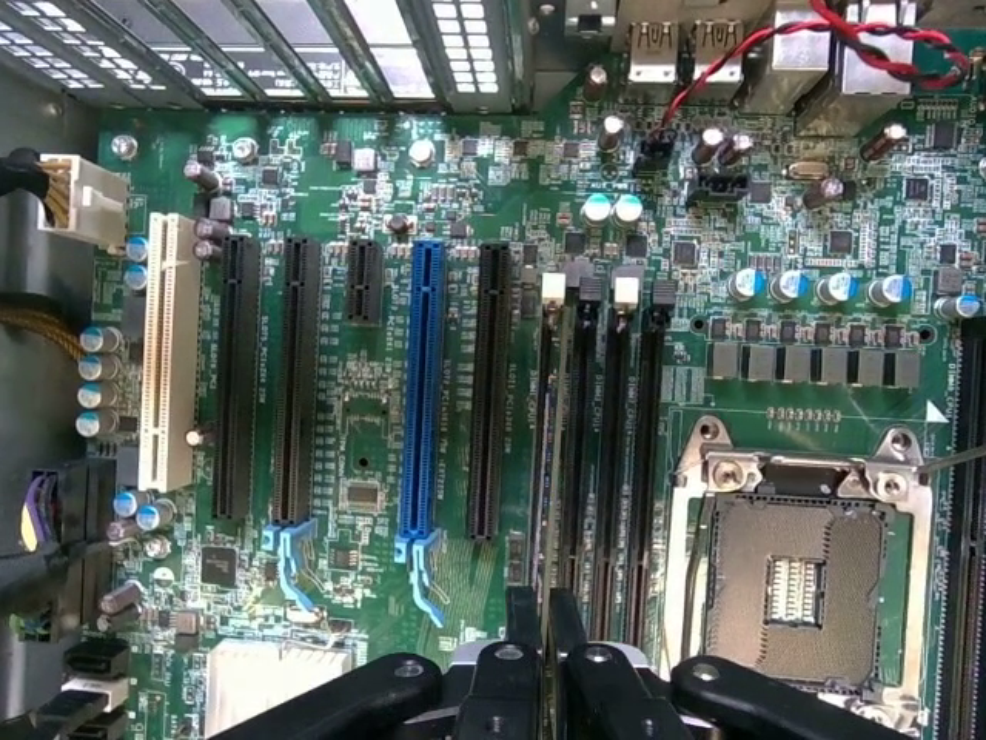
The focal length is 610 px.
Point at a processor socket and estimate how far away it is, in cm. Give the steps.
Location: (786, 577)
Edge pixels: (668, 566), (928, 580)
Span in the image = √((928 - 668)² + (580 - 566)²) = 260 px
Physical span ≈ 7.7 cm
Distance = focal length × physical span / span in the image = 610 × 7.7 / 260 = 18.1 cm
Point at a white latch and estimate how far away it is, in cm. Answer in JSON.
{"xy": [555, 285], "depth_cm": 17.2}
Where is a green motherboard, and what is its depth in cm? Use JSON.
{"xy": [368, 463], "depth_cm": 19.6}
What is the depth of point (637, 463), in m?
0.186
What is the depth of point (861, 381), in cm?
17.7
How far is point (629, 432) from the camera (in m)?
0.187
